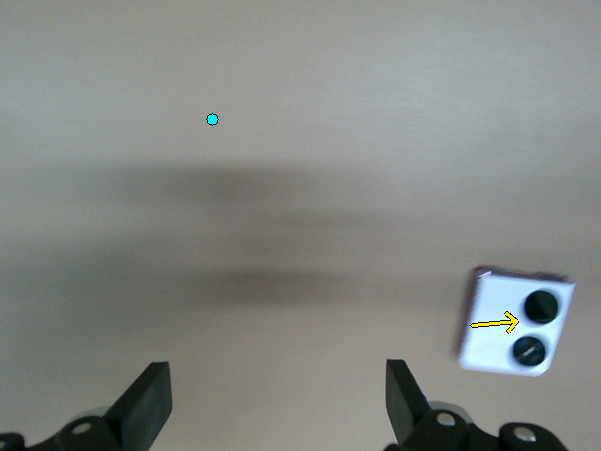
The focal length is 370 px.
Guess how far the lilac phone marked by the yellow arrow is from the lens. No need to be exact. ~30 cm
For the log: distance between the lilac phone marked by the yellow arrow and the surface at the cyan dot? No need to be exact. ~29 cm
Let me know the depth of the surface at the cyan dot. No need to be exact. ~27 cm
